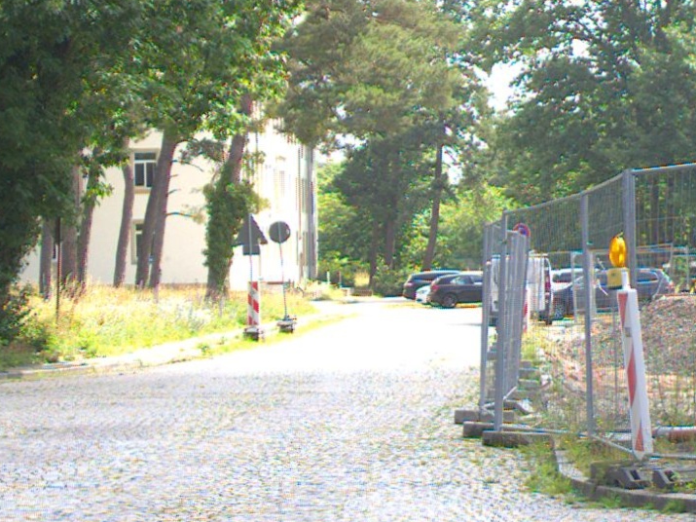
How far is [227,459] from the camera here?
25.9m

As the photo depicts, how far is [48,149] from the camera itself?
55500mm

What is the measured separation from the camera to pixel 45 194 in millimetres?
56264

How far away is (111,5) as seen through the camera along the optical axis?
53.8 meters

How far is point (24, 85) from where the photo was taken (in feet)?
182

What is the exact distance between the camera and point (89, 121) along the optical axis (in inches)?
2200

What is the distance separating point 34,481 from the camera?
2342 cm

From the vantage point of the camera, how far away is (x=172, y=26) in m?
55.4

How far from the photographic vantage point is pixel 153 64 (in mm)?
54907
